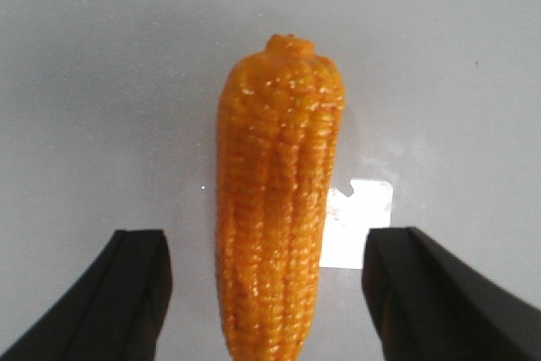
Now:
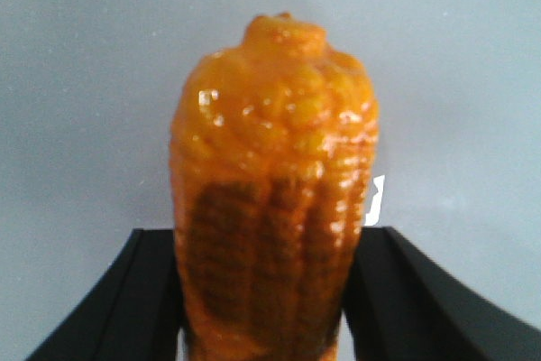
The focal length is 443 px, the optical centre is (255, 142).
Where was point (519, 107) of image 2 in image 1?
[448, 90]
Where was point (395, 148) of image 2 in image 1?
[361, 119]
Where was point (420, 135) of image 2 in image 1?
[379, 110]
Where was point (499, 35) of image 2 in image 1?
[430, 39]
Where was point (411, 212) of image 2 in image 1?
[375, 168]
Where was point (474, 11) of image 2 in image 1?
[411, 22]
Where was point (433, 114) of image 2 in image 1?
[387, 94]
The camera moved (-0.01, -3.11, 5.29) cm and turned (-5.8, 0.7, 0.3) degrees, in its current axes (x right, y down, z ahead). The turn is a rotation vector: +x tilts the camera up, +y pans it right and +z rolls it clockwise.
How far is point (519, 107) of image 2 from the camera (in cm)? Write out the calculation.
Same point in image 1: (448, 90)
Lens distortion: small
Corrected for the turn = (448, 90) rotated by (5.8, -0.7, -0.3) degrees = (444, 43)
Parallax in x = 444 - 519 = -75 px
Pixels from centre = 444 - 255 = 189 px
Depth = (focal length × move right - pixels from centre × move ahead) / parallax = (443 × (-0.01) - 189 × 5.29) / (-75) = (-4.43 - 999.81) / (-75) = -1004.24 / (-75) = 13.4 cm
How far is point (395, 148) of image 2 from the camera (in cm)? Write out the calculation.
Same point in image 1: (361, 119)
Lens distortion: small
Corrected for the turn = (361, 119) rotated by (5.8, -0.7, -0.3) degrees = (356, 73)
Parallax in y = 73 - 148 = -75 px
Pixels from centre = 73 - 142 = -69 px
Depth = (focal length × move down - pixels from centre × move ahead) / parallax = (443 × (-3.11) - (-69) × 5.29) / (-75) = (-1377.73 - (-365.01)) / (-75) = -1012.72 / (-75) = 13.5 cm
